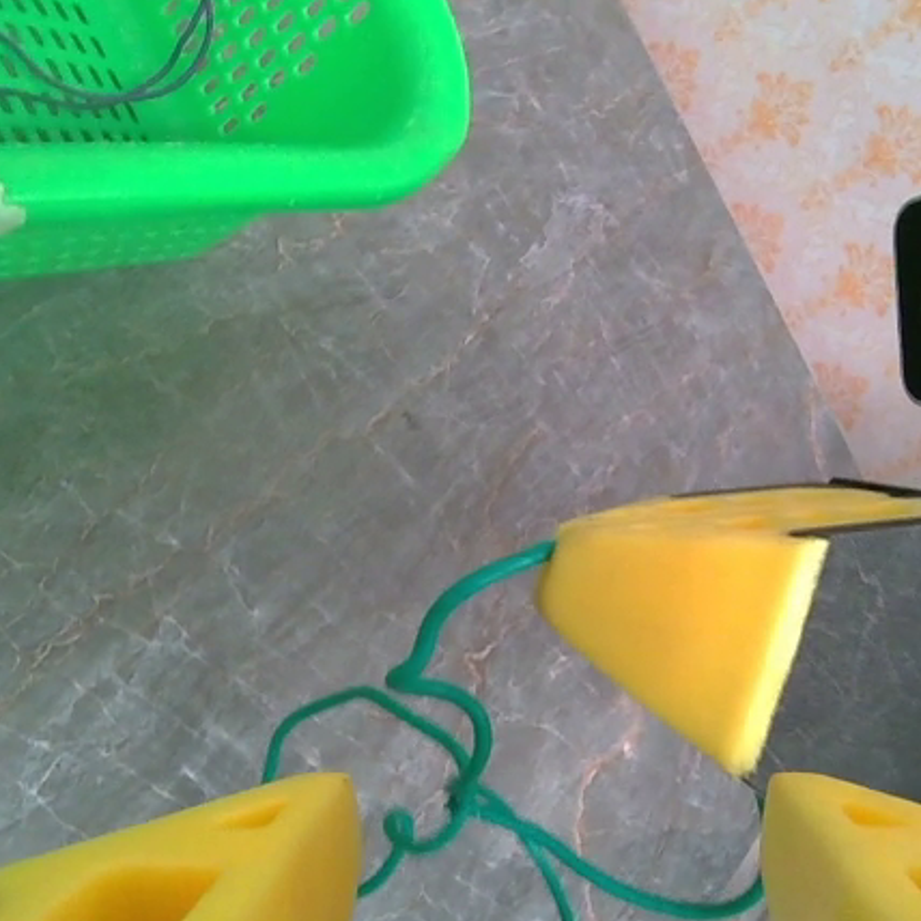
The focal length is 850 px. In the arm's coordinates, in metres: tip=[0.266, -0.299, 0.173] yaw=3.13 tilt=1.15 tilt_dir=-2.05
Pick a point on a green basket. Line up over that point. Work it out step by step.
Green basket: pixel (328, 104)
Where the gripper would land: (79, 886)
Offset right in the image: about -0.002 m
Offset up in the image: about 0.210 m
Image right, in the arm's axes = (cos(yaw), sin(yaw)) = (cos(3.13), sin(3.13)) = (-1.000, 0.012)
Image up, in the arm's axes = (-sin(yaw), cos(yaw)) = (-0.012, -1.000)
Move = offset right * image right + offset up * image up = -0.002 * (-1.000, 0.012) + 0.210 * (-0.012, -1.000) = (-0.001, -0.210) m
Goal = tip + move = (0.266, -0.299) + (-0.001, -0.210) = (0.265, -0.509) m
Length of the move = sqrt((-0.001)^2 + (-0.210)^2) = 0.210 m
Lined up to begin with (within 0.02 m)? 0.210 >= 0.02, so no
